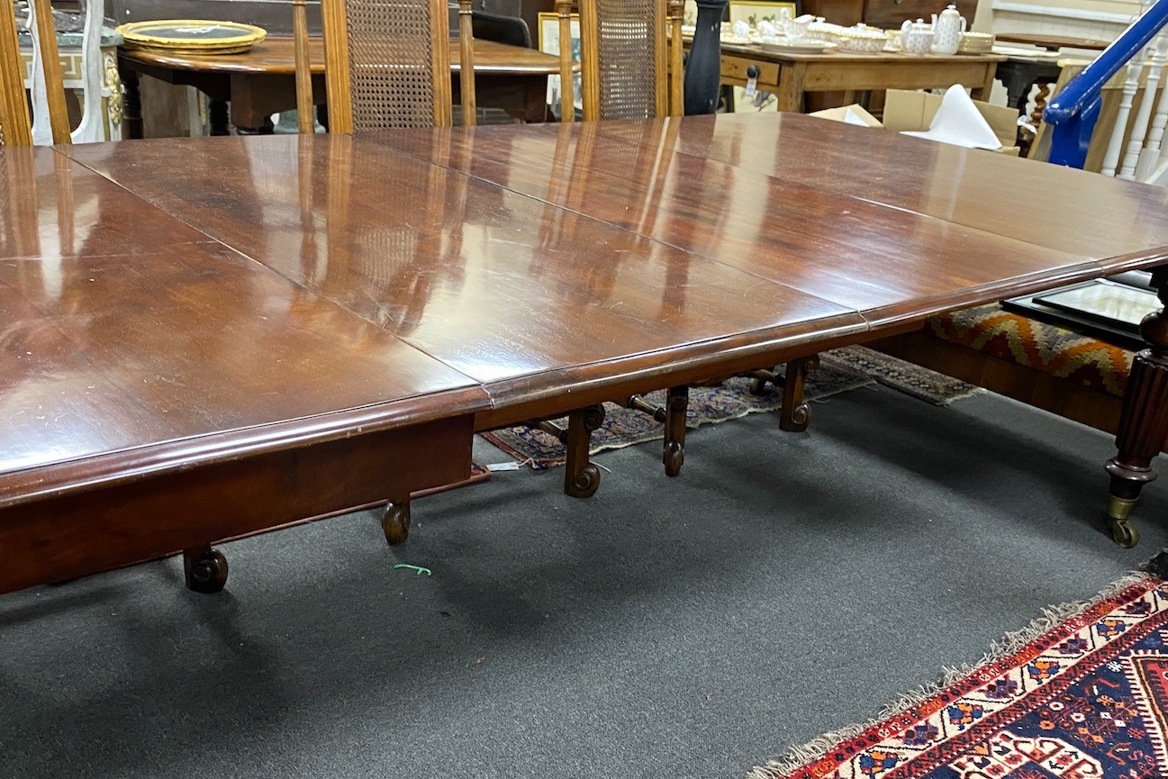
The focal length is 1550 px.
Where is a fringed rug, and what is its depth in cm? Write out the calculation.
Position in the image: (737, 405)
Edge pixels: (488, 441), (973, 387)
Size in the image = √((973 - 488)² + (441 - 387)²) = 488 px
Actual size ≈ 138.7 cm
Distance = focal length · actual size / size in the image = 1550 · 138.7 / 488 = 440.5 cm
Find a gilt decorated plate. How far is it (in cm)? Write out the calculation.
Position in the image: (192, 36)
Edge pixels: (119, 34), (265, 36)
Size in the image = √((265 - 119)² + (36 - 34)²) = 146 px
Actual size ≈ 42.6 cm
Distance = focal length · actual size / size in the image = 1550 · 42.6 / 146 = 452.3 cm
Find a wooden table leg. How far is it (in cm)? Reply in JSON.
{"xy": [1158, 384], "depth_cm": 350.5}
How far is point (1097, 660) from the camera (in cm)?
324.8
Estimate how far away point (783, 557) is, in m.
3.527
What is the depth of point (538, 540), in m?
3.539
